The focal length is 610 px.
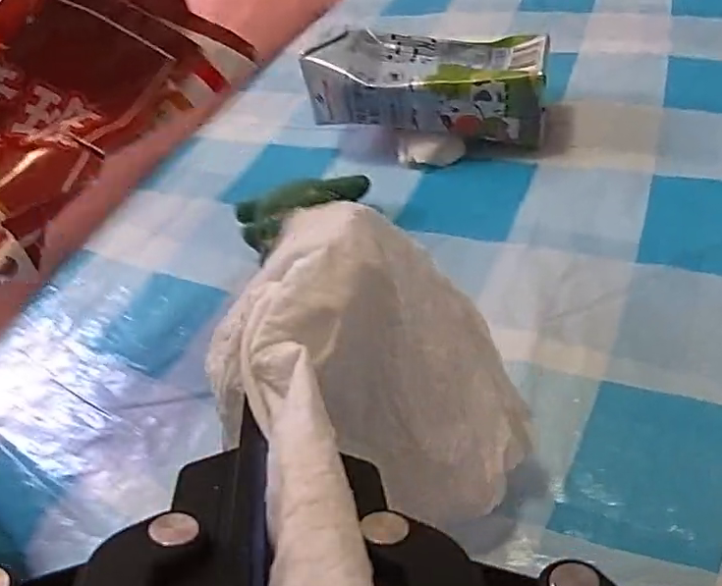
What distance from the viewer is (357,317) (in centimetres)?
12.2

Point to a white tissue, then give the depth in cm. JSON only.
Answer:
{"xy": [366, 352], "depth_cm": 12.5}

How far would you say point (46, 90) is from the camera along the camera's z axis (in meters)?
0.184

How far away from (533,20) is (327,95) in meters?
0.179

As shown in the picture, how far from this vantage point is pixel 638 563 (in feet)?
0.484

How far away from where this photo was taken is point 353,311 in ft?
0.398

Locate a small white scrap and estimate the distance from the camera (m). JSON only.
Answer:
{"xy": [424, 149], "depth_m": 0.296}

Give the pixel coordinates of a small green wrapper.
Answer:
(294, 198)

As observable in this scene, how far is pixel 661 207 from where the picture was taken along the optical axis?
235 mm

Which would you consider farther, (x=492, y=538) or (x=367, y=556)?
(x=492, y=538)

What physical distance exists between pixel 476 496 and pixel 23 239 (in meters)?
0.160

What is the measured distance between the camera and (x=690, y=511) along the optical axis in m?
0.152

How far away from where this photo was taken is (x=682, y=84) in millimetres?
282

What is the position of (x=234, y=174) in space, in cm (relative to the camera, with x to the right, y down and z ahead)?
(-7.5, -7.1, 35.3)

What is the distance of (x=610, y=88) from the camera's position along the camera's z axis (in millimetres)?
299

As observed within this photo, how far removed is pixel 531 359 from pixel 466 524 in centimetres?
6.4

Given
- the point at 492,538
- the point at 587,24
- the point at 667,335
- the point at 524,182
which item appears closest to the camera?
the point at 492,538

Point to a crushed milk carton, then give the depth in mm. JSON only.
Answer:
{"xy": [424, 85], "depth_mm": 276}

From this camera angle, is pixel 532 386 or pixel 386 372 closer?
pixel 386 372

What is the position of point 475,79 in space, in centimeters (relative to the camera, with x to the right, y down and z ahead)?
(5.5, -9.8, 26.6)

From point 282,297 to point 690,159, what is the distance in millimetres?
222
